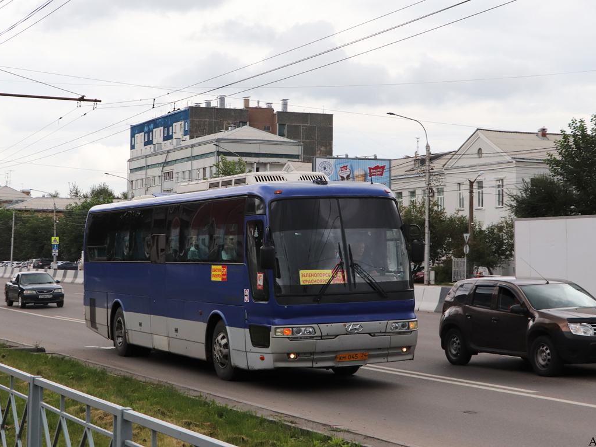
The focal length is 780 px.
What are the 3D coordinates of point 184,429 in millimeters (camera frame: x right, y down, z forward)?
(-497, 902, 3394)

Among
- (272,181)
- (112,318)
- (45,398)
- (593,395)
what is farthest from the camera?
(112,318)

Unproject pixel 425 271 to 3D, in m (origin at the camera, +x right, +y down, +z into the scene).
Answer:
(7.48, 2.78, 45.47)

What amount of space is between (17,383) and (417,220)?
182 ft

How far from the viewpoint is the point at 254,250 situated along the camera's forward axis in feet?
37.0

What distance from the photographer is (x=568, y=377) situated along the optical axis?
12.0 meters

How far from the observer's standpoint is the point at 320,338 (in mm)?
10774

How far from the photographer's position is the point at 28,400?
5015 mm

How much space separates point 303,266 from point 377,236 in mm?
1294

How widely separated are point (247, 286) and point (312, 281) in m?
1.00

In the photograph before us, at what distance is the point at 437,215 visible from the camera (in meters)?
59.6

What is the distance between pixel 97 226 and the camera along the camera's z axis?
17436 millimetres

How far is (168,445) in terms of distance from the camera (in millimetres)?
4773

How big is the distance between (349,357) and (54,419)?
21.5 ft

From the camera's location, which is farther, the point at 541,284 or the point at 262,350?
the point at 541,284

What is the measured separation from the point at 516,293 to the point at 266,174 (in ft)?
14.9

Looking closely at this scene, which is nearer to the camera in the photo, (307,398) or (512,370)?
(307,398)

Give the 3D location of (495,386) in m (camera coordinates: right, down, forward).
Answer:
(2.85, 2.36, 11.24)

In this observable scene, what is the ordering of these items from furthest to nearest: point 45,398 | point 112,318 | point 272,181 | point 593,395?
point 112,318 → point 272,181 → point 593,395 → point 45,398

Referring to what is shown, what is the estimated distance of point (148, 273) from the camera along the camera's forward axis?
14640 millimetres

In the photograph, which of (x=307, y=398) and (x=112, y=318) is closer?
(x=307, y=398)

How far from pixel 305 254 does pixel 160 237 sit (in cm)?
421

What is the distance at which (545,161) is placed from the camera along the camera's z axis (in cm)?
4472
